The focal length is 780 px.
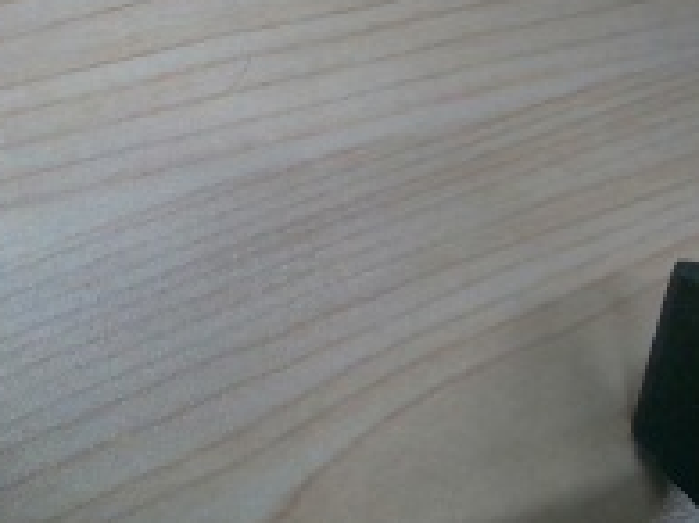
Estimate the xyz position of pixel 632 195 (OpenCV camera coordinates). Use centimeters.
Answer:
(3.9, -0.9, 12.2)

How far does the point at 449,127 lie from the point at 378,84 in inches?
0.50

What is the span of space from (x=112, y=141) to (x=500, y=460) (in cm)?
6.8

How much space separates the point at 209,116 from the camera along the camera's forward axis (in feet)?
0.38

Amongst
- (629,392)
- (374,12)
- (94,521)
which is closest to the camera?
(94,521)

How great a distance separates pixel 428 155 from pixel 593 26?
38 mm

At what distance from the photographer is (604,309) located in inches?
4.45

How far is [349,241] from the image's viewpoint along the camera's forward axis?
0.362 feet

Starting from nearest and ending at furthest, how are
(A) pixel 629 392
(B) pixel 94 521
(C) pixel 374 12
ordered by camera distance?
1. (B) pixel 94 521
2. (A) pixel 629 392
3. (C) pixel 374 12

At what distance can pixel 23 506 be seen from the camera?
8.7cm

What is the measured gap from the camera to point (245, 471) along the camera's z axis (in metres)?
0.09

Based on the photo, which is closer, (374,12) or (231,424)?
(231,424)

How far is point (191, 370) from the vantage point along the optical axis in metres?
0.10

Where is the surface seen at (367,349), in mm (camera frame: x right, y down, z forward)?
(2, 11, 104)

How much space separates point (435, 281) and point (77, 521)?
0.184 feet

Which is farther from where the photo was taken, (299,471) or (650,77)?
(650,77)

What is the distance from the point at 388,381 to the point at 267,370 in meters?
0.02

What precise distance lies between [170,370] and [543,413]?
0.05 m

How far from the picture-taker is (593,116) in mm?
127

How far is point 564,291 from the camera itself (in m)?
0.11

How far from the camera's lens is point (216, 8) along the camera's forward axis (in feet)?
0.41

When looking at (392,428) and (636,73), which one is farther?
(636,73)

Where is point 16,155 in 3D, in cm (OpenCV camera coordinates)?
(-4.8, -1.5, 10.6)
